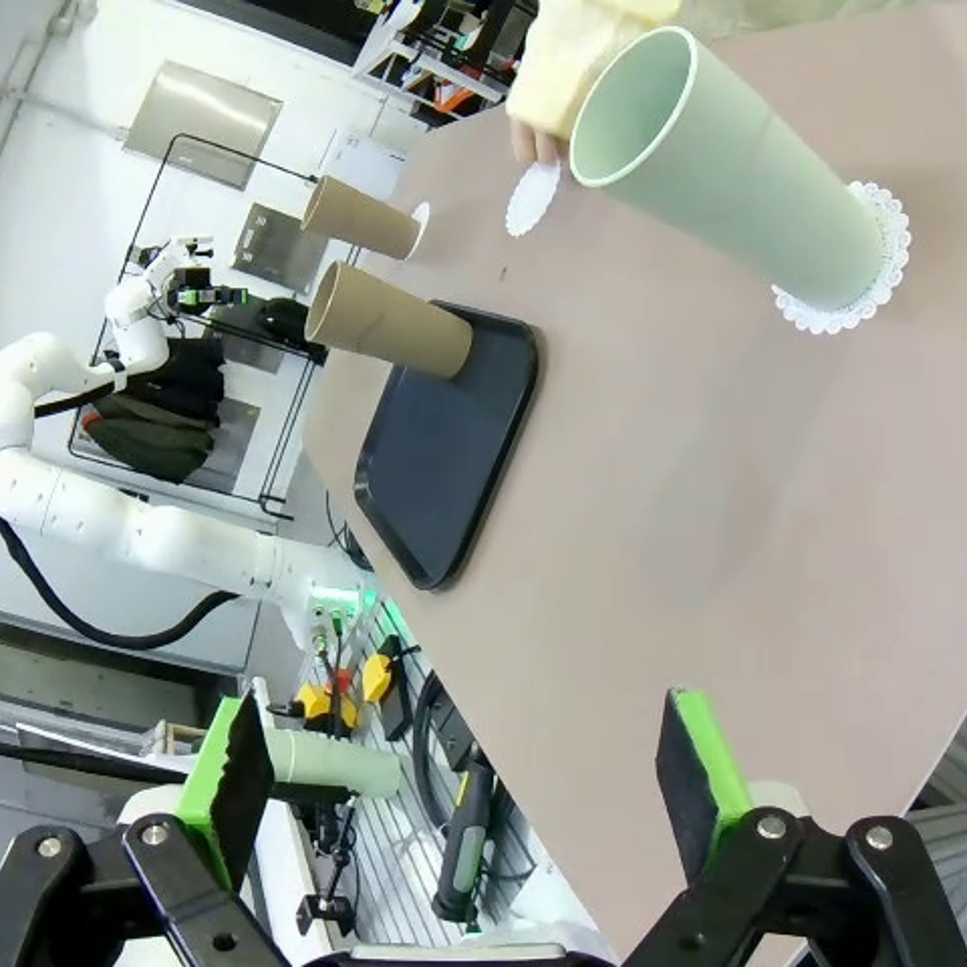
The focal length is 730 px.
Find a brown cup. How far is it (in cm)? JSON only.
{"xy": [363, 313], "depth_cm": 68.0}
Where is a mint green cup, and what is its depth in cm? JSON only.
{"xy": [675, 135], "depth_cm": 25.1}
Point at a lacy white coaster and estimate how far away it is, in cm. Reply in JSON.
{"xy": [818, 321], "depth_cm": 35.8}
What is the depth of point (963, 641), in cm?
24.6
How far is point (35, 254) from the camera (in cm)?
378.9
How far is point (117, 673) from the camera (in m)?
5.738
